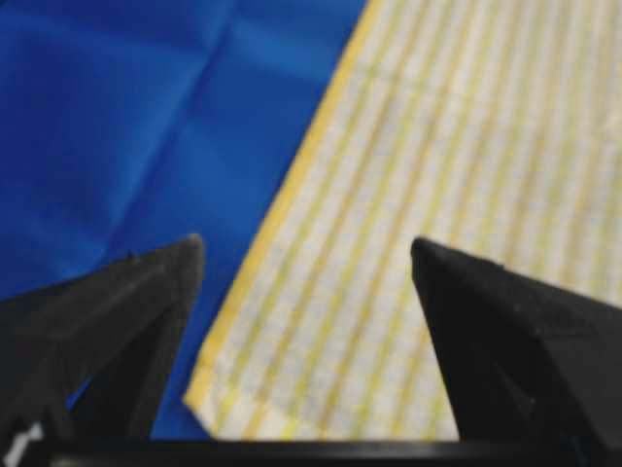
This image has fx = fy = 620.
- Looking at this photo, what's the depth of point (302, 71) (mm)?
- 329 mm.
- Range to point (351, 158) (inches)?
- 11.9 in.
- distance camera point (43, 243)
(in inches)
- 10.9 in.
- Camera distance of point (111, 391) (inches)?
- 4.7 in.
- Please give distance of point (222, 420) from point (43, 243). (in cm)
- 11.4 cm.
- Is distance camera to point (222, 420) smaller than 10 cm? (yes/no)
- No.
